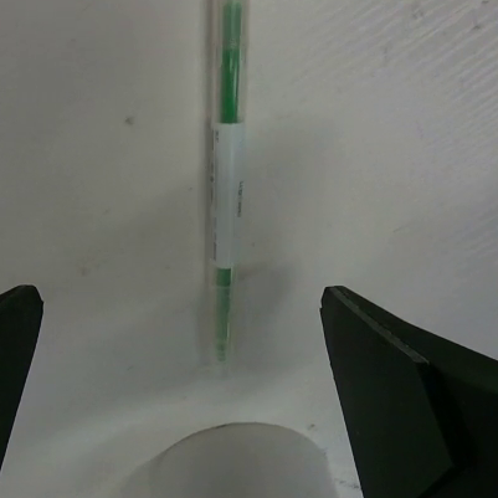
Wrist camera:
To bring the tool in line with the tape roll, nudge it right.
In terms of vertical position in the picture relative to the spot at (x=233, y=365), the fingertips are further up.
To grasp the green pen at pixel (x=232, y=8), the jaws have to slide right.
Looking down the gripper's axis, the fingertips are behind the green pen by 2.0 inches.
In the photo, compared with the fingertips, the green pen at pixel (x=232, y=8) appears higher.
